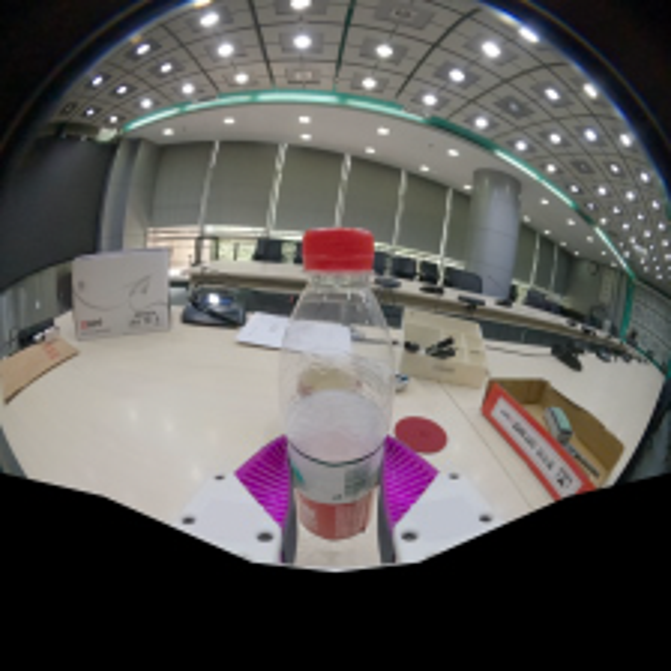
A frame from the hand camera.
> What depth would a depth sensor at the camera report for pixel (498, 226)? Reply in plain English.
Pixel (498, 226) sits 11.8 ft from the camera.
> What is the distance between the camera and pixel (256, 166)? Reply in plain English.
By my estimate, pixel (256, 166) is 13.8 ft from the camera.
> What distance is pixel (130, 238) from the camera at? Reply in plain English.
The distance from the camera to pixel (130, 238) is 11.3 ft.
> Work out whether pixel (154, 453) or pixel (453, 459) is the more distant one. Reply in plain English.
From the camera's viewpoint, the farther of pixel (154, 453) and pixel (453, 459) is pixel (453, 459).
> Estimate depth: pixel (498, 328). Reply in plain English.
The distance from the camera to pixel (498, 328) is 9.9 ft.
